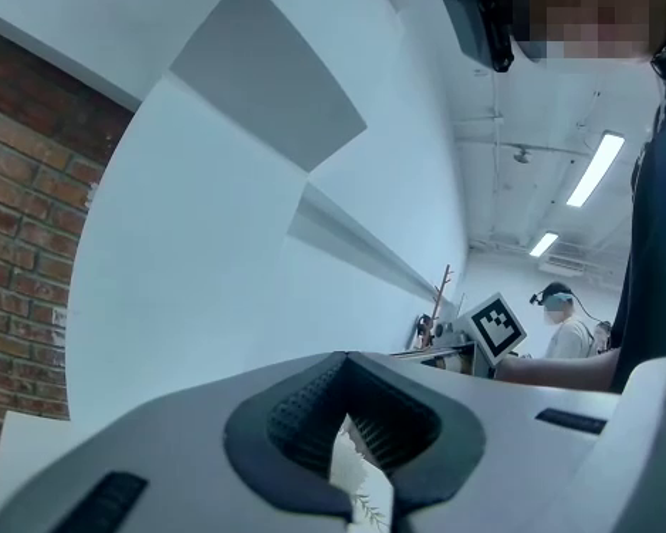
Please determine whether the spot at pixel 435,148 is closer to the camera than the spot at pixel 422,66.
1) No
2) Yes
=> 1
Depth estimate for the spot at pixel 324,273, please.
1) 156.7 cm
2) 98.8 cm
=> 2
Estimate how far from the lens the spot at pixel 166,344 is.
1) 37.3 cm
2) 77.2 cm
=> 1
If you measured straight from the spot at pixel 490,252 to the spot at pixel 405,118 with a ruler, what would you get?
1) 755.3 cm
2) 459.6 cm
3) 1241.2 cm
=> 2
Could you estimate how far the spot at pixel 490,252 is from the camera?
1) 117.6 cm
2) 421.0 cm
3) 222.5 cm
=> 2
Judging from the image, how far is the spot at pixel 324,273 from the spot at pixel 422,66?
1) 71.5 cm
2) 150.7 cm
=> 2
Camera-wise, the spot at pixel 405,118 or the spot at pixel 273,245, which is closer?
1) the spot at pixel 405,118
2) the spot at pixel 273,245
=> 2
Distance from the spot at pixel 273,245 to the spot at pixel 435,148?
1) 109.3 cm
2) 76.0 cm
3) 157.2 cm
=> 3
